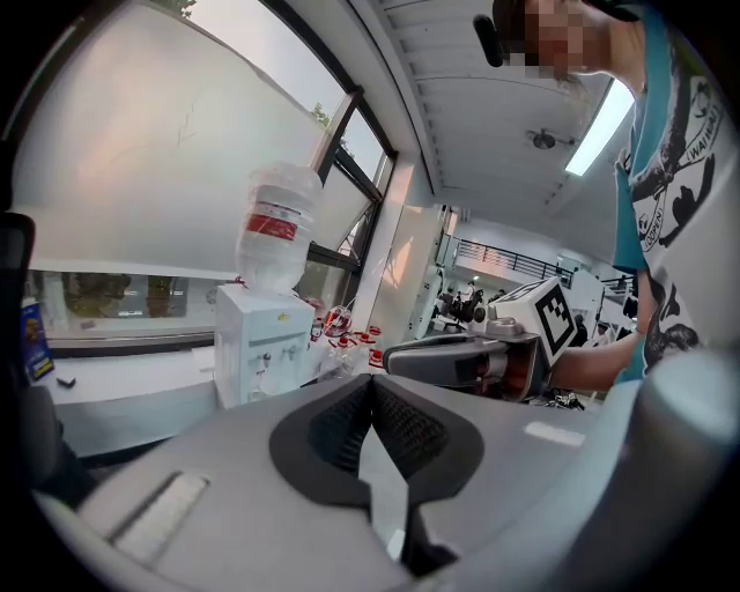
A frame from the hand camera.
* **the dispenser @ <264, 346> distance from viewpoint:** 0.52 m
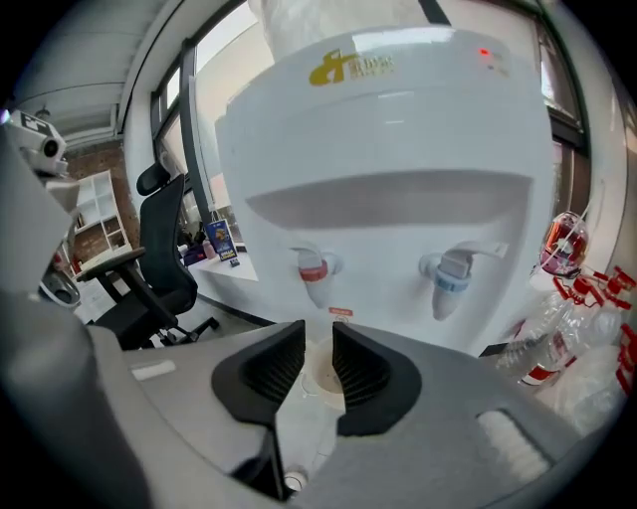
* **the point at <242, 298> distance from viewpoint:** 0.82 m
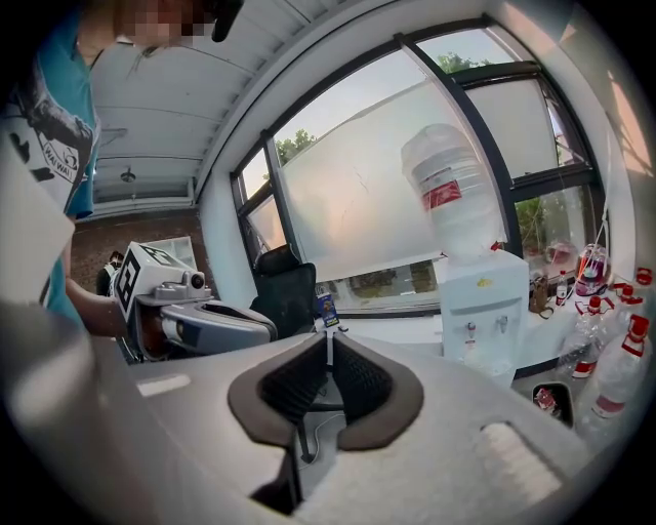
* **the point at <328, 210> distance from viewpoint:** 1.31 m
